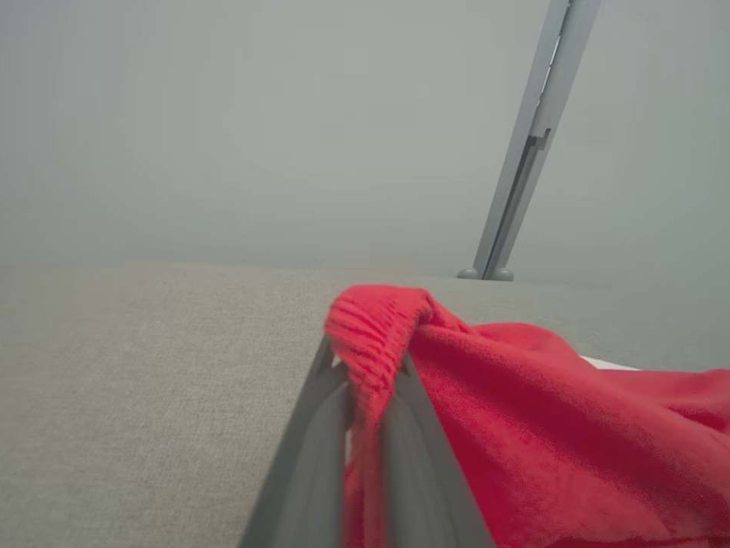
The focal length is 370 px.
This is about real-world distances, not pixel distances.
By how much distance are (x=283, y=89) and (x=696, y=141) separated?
2.304 feet

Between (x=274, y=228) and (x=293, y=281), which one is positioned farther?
(x=274, y=228)

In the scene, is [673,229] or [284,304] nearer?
[284,304]

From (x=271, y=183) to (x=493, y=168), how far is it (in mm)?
368

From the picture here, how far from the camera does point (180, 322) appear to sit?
0.289m

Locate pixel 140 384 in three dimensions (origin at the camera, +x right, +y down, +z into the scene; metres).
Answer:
(-0.139, 0.069, 0.228)

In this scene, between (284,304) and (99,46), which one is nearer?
(284,304)

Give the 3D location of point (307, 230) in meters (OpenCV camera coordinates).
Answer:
(-0.099, -0.073, 0.652)

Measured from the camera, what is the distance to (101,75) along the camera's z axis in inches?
20.15

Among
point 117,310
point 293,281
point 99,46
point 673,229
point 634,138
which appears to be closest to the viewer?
point 117,310

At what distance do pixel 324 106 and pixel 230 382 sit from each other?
455mm

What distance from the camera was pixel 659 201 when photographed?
0.686 m

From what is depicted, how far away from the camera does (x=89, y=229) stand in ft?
1.998

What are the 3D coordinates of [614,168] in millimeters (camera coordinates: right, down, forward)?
(437, -185, 652)

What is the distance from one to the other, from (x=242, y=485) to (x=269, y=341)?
0.368 feet

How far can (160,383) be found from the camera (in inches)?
9.08

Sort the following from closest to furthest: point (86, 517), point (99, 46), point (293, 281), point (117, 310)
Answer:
point (86, 517) < point (117, 310) < point (293, 281) < point (99, 46)

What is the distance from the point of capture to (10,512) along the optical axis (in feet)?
0.515

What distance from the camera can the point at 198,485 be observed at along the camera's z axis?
0.177m

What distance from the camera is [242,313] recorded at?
305 millimetres

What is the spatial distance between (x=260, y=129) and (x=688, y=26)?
2.185 feet

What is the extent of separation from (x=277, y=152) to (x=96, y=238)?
0.337 m

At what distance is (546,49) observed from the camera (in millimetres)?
560
